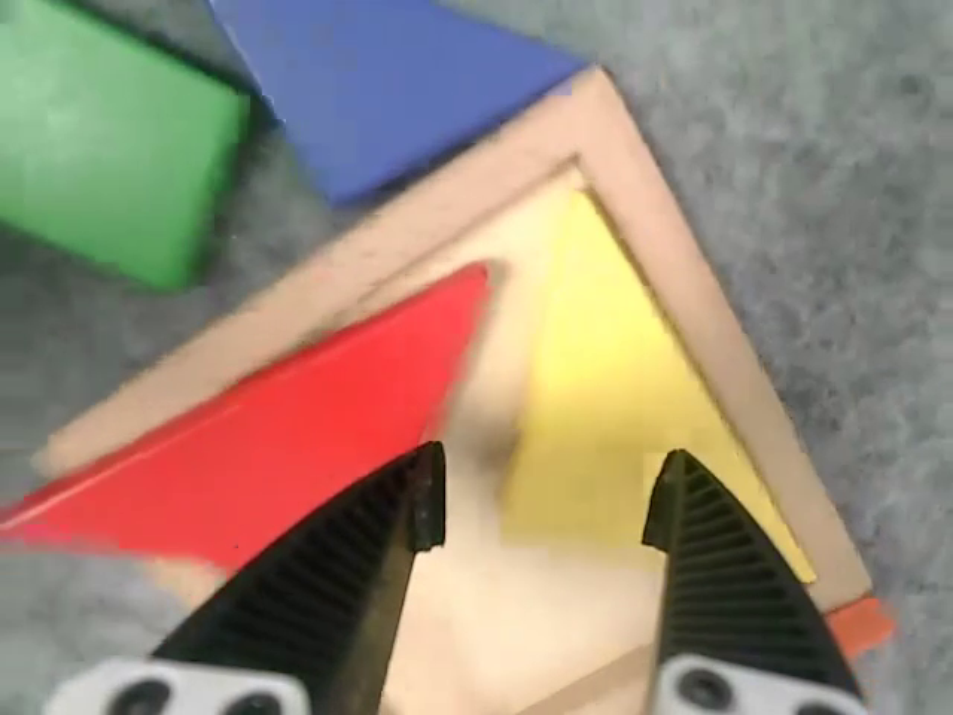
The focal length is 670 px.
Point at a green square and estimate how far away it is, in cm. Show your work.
Pixel: (121, 137)
Edge pixels: (54, 243), (137, 41)
Size in the image = sqrt((137 - 54)^2 + (243 - 41)^2) = 218 px
Actual size ≈ 3.8 cm
Depth = focal length * actual size / size in the image = 670 * 3.8 / 218 = 11.7 cm
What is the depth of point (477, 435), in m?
0.15
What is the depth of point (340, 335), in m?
0.13
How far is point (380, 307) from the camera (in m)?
0.13
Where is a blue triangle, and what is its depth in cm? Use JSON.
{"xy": [378, 85], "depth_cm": 12.0}
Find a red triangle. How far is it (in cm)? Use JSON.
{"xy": [213, 484], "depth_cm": 13.5}
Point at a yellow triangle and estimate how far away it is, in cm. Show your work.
Pixel: (617, 398)
Edge pixels: (503, 500), (702, 382)
Size in the image = sqrt((702 - 503)^2 + (500 - 382)^2) = 231 px
Actual size ≈ 4.8 cm
Depth = focal length * actual size / size in the image = 670 * 4.8 / 231 = 13.9 cm
